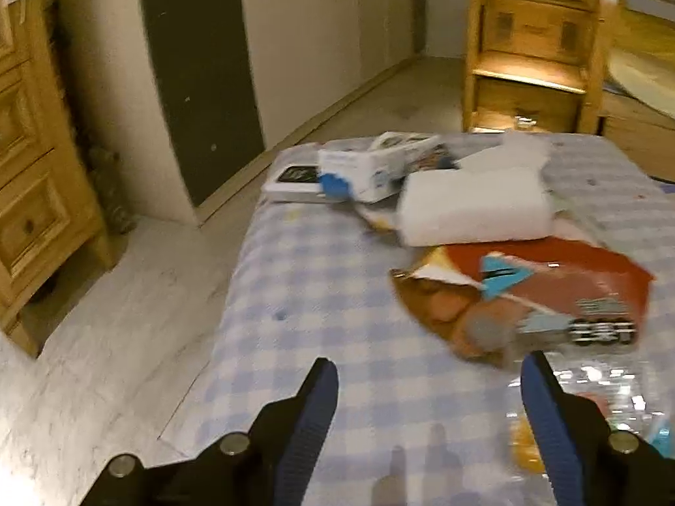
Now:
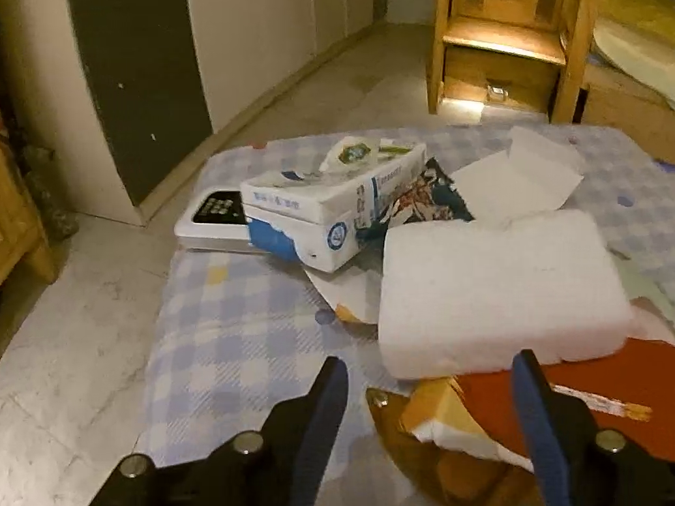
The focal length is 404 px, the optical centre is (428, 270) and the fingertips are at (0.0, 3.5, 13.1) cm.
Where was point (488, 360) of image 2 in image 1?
[462, 230]
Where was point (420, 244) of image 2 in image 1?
[428, 177]
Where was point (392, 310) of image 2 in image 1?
[408, 207]
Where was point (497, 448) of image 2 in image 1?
[467, 279]
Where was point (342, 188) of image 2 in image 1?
[383, 152]
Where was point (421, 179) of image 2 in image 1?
[434, 153]
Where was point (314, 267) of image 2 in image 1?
[363, 200]
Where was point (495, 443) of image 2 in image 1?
[465, 275]
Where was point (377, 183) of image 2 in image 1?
[406, 152]
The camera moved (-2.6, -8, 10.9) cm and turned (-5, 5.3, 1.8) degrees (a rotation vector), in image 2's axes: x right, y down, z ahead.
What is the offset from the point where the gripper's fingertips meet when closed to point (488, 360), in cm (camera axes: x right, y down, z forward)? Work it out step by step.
Match in image 1: (462, 230)
Lens distortion: small
With the camera's turn undone = (462, 230) rotated by (5, -5.3, -1.8) degrees = (423, 194)
Parallax in y = 194 - 360 = -166 px
Pixels from centre = 194 - 270 = -76 px
Depth = (focal length · move down - pixels from centre · move ahead) / parallax = (404 · (-8) - (-76) · 10.9) / (-166) = (-3232 - (-828.4)) / (-166) = -2403.6 / (-166) = 14.5 cm
Right of the camera = (x - centre x) · depth / focal length = (488 - 428) · 14.5 / 404 = 2.2 cm
Down from the camera = (y - centre y) · depth / focal length = (360 - 270) · 14.5 / 404 = 3.2 cm
From the fingertips = (right, down, depth) - fingertips = (2.2, 3.2, 14.5) - (0.0, 3.5, 13.1) = (2.2, -0.3, 1.4) cm
Is that point where the fingertips would close? maybe
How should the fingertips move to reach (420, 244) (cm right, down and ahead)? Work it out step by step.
Match in image 1: (428, 177)
Lens distortion: small
With the camera's turn undone = (428, 177) rotated by (5, -5.3, -1.8) degrees = (386, 139)
Parallax in y = 139 - 244 = -105 px
Pixels from centre = 139 - 270 = -131 px
Depth = (focal length · move down - pixels from centre · move ahead) / parallax = (404 · (-8) - (-131) · 10.9) / (-105) = (-3232 - (-1427.9)) / (-105) = -1804.1 / (-105) = 17.2 cm
Right of the camera = (x - centre x) · depth / focal length = (420 - 428) · 17.2 / 404 = -0.3 cm
Down from the camera = (y - centre y) · depth / focal length = (244 - 270) · 17.2 / 404 = -1.1 cm
From the fingertips = (right, down, depth) - fingertips = (-0.3, -1.1, 17.2) - (0.0, 3.5, 13.1) = (-0.3, -4.6, 4.1) cm
Is that point where the fingertips would close? no
